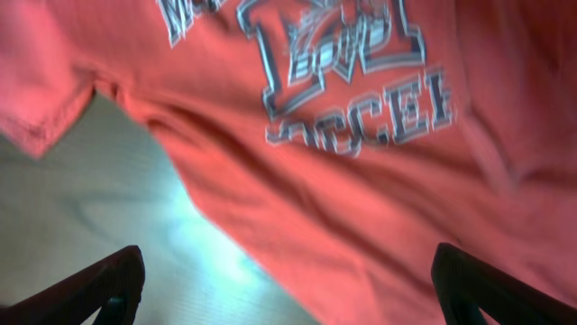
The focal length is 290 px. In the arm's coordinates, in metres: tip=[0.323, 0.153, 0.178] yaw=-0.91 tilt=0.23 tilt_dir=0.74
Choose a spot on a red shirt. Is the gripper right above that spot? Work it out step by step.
Red shirt: at (361, 122)
Spot straight below the gripper: (290, 157)
Gap right in the image ≈ 0.066 m
Gap up in the image ≈ 0.035 m
Image right, in the arm's axes = (cos(yaw), sin(yaw)) = (cos(-0.91), sin(-0.91)) = (0.614, -0.790)
Image up, in the arm's axes = (-sin(yaw), cos(yaw)) = (0.790, 0.614)
Move = gap right * image right + gap up * image up = 0.066 * (0.614, -0.790) + 0.035 * (0.790, 0.614) = (0.068, -0.031) m
Goal = tip + move = (0.323, 0.153) + (0.068, -0.031) = (0.391, 0.122) m
Distance to move = sqrt(0.068^2 + (-0.031)^2) = 0.075 m
Lined up (within 0.02 m)? 0.075 >= 0.02, so no
